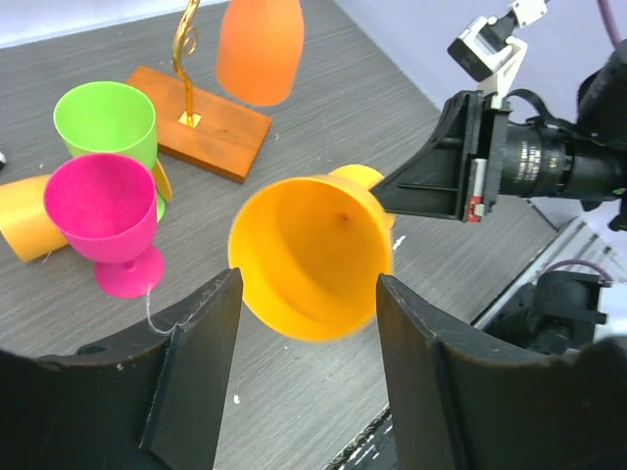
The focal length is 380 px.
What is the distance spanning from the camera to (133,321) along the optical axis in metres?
0.43

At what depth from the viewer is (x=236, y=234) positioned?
0.19m

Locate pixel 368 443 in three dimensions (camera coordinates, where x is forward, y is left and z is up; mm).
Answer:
(433, -63, -235)

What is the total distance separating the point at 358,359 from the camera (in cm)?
47.4

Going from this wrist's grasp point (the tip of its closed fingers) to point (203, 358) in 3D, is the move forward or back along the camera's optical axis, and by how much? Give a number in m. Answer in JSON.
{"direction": "back", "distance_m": 0.051}

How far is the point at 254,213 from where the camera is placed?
194mm

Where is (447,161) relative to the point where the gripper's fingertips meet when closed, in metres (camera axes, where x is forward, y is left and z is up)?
(0.156, -0.109, 0.077)

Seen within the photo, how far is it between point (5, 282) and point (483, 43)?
51.6 cm

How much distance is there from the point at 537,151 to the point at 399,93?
1.570 ft

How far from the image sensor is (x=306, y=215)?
0.21 m

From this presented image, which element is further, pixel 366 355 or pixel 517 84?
pixel 517 84

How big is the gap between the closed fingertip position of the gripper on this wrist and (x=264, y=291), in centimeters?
6.8

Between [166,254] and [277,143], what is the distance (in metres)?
0.24

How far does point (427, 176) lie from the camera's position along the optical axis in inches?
12.29

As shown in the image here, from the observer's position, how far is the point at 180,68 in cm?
43.6

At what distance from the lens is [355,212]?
0.686ft

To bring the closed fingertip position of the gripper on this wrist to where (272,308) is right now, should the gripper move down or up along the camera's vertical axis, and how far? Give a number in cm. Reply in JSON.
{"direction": "down", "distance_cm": 2.2}

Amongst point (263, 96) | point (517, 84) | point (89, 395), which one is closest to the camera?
point (89, 395)

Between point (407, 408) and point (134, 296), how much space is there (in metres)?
0.41

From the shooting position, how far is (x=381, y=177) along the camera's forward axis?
1.104 ft

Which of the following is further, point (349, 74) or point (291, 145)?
point (349, 74)

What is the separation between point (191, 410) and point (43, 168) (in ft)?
1.68

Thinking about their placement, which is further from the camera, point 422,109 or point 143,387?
point 422,109

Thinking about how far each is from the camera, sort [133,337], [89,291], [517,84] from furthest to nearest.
[517,84] → [89,291] → [133,337]

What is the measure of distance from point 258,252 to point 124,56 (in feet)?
1.79

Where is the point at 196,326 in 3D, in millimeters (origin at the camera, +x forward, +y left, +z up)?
(92, 28, -22)

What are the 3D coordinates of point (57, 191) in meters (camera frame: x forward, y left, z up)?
(0.312, 0.211, 0.037)
